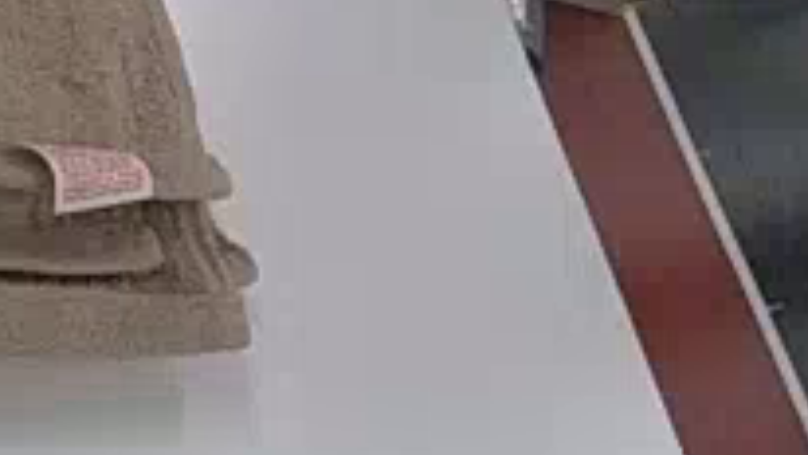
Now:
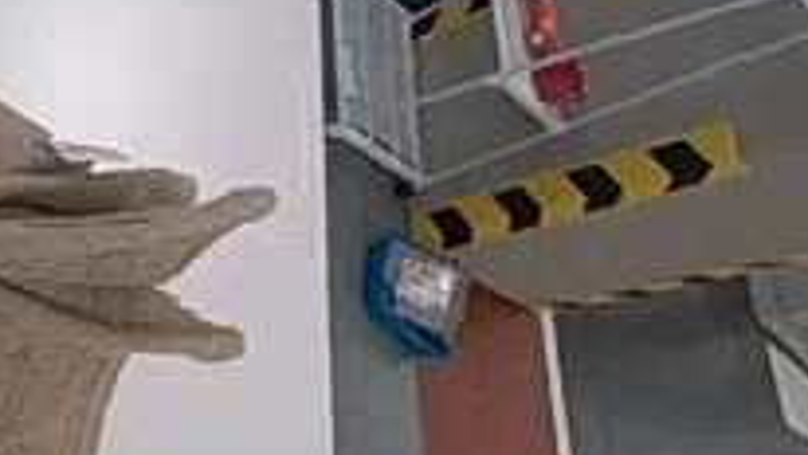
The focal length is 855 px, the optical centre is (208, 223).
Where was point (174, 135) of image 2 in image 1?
out of view
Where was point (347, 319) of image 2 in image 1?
hidden
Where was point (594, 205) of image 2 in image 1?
out of view
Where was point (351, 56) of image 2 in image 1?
out of view
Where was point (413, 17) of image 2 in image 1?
out of view
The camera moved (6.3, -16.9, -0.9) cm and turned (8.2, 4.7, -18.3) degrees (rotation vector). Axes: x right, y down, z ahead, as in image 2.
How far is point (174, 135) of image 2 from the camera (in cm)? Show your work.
Same point in image 1: out of view, so can't triangulate
Estimated depth ≈ 44.1 cm
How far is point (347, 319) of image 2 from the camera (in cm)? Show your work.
Same point in image 1: hidden, so can't triangulate
Estimated depth ≈ 202.3 cm
